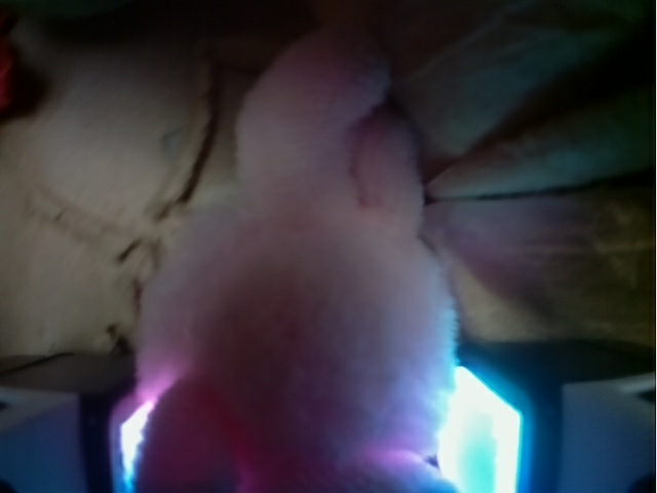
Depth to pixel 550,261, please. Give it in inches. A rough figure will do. Around 2 in.
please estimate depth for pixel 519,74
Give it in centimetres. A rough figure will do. Around 5 cm.
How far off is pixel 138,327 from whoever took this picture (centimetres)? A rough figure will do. Around 6 cm.
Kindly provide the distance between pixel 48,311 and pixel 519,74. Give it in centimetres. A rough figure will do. Around 9 cm.
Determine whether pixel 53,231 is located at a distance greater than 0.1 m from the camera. No.
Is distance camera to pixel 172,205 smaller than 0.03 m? No.
